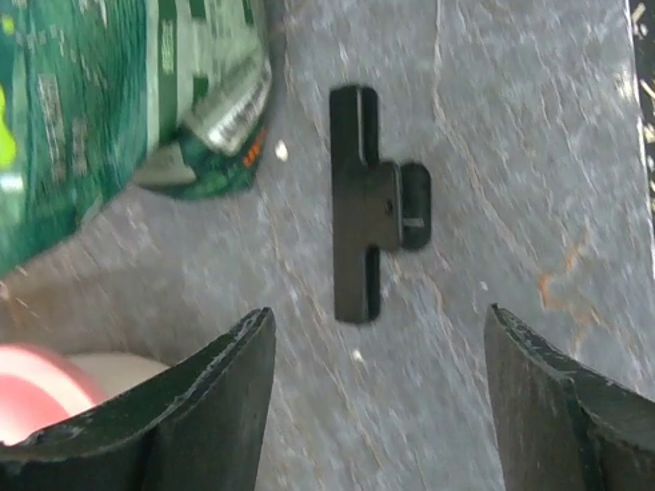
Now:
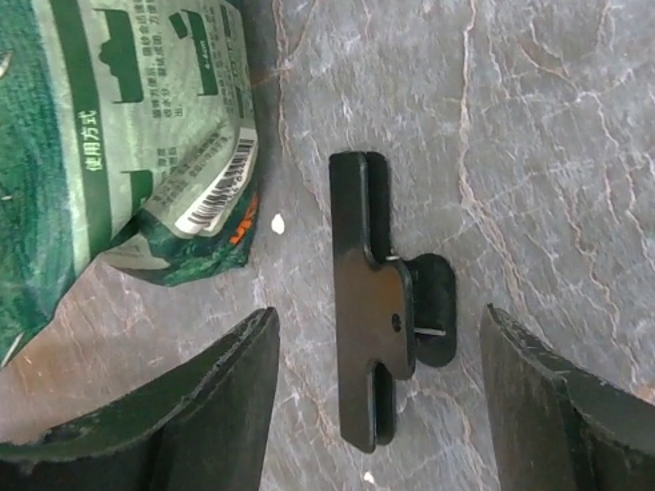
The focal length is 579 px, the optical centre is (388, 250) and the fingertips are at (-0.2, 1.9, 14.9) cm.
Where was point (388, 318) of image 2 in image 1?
[382, 203]
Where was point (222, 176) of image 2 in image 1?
[249, 97]
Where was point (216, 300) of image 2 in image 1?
[222, 222]
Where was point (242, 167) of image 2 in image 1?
[261, 95]
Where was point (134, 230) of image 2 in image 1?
[175, 137]
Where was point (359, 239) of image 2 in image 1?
[356, 152]
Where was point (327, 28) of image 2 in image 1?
out of view
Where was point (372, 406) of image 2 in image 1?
[365, 286]
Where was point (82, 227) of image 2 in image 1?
[154, 115]
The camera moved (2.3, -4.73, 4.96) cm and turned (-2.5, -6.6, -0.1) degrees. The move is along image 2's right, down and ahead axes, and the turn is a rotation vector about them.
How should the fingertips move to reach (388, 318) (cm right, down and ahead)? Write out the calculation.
Same point in image 1: (382, 203)
Lens distortion: small
Corrected for the turn = (382, 203) rotated by (2.5, 6.6, 0.1) degrees = (449, 177)
Parallax in y = 177 - 318 = -141 px
Pixels from centre = 177 - 250 = -73 px
Depth = (focal length · move down - pixels from centre · move ahead) / parallax = (579 · (-4.73) - (-73) · 4.96) / (-141) = (-2738.67 - (-362.08)) / (-141) = -2376.59 / (-141) = 16.9 cm
Right of the camera = (x - centre x) · depth / focal length = (388 - 388) · 16.9 / 579 = 0.0 cm
Down from the camera = (y - centre y) · depth / focal length = (318 - 250) · 16.9 / 579 = 2.0 cm
From the fingertips = (right, down, depth) - fingertips = (0.0, 2.0, 16.9) - (-0.2, 1.9, 14.9) = (0.2, 0.1, 2.0) cm
Between the fingers? maybe
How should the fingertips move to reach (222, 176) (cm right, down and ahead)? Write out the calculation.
Same point in image 1: (249, 97)
Lens distortion: small
Corrected for the turn = (249, 97) rotated by (2.5, 6.6, 0.1) degrees = (317, 73)
Parallax in y = 73 - 176 = -103 px
Pixels from centre = 73 - 250 = -177 px
Depth = (focal length · move down - pixels from centre · move ahead) / parallax = (579 · (-4.73) - (-177) · 4.96) / (-103) = (-2738.67 - (-877.92)) / (-103) = -1860.75 / (-103) = 18.1 cm
Right of the camera = (x - centre x) · depth / focal length = (222 - 388) · 18.1 / 579 = -5.2 cm
Down from the camera = (y - centre y) · depth / focal length = (176 - 250) · 18.1 / 579 = -2.3 cm
From the fingertips = (right, down, depth) - fingertips = (-5.2, -2.3, 18.1) - (-0.2, 1.9, 14.9) = (-5.0, -4.2, 3.2) cm
Between the fingers? no
